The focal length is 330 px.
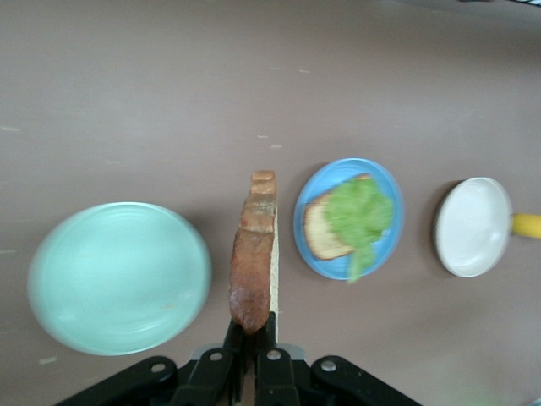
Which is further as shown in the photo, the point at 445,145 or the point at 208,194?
the point at 445,145

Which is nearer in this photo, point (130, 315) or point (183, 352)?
point (130, 315)

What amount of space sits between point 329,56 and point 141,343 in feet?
1.661

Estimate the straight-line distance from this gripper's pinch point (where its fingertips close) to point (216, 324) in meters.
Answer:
0.356

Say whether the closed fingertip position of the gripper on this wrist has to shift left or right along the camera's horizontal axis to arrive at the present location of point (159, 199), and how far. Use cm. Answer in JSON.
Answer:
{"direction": "left", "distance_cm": 14.5}

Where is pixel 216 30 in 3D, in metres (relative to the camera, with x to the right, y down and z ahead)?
(-0.078, -0.244, 0.449)

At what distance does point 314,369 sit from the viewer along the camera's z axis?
0.109 m

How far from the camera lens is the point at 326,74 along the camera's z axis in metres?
0.515

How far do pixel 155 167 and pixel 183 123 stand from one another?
69mm

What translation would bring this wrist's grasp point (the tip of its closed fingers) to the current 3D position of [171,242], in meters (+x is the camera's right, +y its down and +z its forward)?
(-0.130, -0.013, 0.286)

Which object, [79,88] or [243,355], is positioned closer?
[243,355]

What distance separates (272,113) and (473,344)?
658mm

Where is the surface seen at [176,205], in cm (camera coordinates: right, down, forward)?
(-13.5, -0.1, 45.4)

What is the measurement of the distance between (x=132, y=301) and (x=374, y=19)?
57.1 cm

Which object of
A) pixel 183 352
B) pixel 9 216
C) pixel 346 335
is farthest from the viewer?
pixel 346 335

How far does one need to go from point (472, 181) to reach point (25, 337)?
0.769m

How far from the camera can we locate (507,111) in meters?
0.667

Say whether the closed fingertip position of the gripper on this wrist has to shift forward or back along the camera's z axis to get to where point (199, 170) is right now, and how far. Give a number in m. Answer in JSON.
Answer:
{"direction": "forward", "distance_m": 0.297}

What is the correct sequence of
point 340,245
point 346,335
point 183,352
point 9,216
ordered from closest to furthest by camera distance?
point 9,216
point 183,352
point 340,245
point 346,335

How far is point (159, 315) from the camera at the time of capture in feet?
1.495

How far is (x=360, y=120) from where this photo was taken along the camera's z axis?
0.547 meters

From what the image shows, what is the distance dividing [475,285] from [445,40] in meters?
0.494

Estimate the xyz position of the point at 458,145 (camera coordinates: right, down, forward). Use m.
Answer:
(0.359, -0.119, 0.630)

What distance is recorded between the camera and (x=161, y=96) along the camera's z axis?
0.433 m

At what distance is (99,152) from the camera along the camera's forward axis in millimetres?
414

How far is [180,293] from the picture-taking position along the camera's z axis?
18.24 inches

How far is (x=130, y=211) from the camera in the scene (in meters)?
0.425
